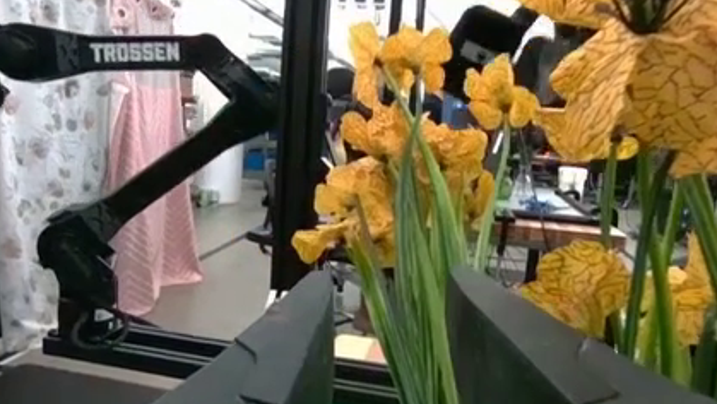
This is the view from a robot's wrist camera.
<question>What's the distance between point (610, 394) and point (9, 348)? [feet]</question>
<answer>9.1</answer>
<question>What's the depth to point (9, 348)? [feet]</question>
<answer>7.5</answer>
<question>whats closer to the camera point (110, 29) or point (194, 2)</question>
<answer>point (110, 29)</answer>
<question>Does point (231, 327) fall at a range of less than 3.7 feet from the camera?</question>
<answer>no</answer>
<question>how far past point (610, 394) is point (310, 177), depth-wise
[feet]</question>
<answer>1.5</answer>
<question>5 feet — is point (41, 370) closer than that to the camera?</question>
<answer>no</answer>
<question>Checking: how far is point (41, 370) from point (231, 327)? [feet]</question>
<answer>2.9</answer>
